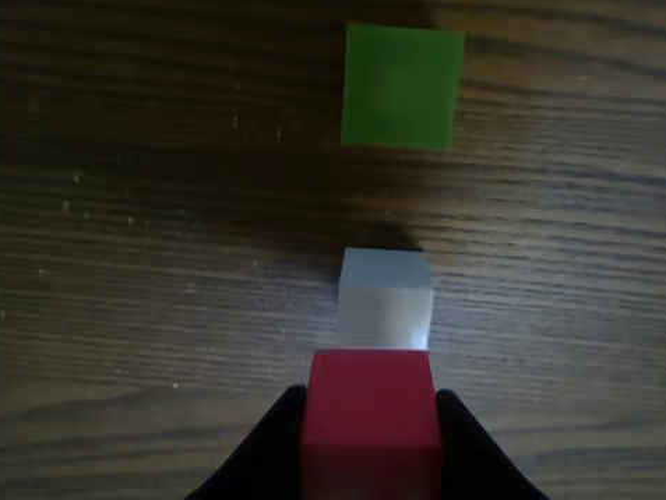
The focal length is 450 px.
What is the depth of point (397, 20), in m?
0.120
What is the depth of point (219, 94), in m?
0.128
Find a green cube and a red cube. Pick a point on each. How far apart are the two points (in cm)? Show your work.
Green cube: at (404, 85), depth ≈ 10.1 cm
Red cube: at (373, 395), depth ≈ 8.6 cm
Difference in the image plane ≈ 6.5 cm
Depth difference = 10.1 - 8.6 = 1.5 cm
Distance = √(difference in the image plane² + depth difference²) = √(6.5² + 1.5²) = 6.7 cm
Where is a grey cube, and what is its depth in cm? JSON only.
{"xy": [386, 296], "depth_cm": 12.2}
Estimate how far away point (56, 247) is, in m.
0.147
